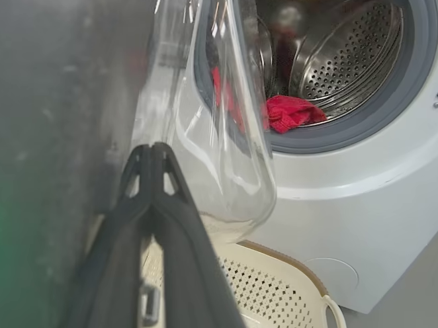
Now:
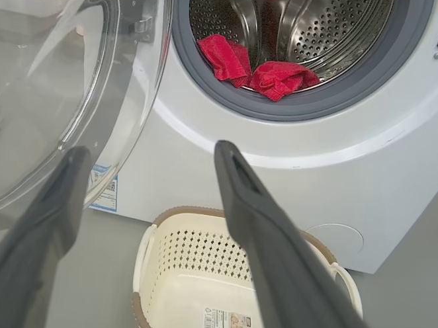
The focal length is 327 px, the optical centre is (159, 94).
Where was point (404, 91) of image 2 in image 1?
[404, 135]
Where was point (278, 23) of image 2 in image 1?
[292, 60]
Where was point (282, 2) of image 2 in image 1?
[297, 40]
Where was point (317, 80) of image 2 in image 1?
[324, 117]
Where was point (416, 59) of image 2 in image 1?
[416, 106]
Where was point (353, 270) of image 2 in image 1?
[347, 308]
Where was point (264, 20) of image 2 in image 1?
[279, 56]
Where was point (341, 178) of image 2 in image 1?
[339, 213]
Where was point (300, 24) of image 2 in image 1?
[313, 62]
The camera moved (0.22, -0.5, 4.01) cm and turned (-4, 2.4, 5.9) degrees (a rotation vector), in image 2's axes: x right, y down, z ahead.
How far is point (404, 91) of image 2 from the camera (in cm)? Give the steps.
Same point in image 1: (404, 135)
Lens distortion: too large to triangulate
Estimated depth ~ 42.3 cm
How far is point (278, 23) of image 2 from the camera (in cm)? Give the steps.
Same point in image 1: (292, 60)
Lens distortion: small
With the camera's turn undone = (292, 60) rotated by (4, -2.4, -5.9) degrees = (272, 25)
Disparity in x = 272 - 278 = -6 px, too small to triangulate
Estimated depth ~ 71.4 cm
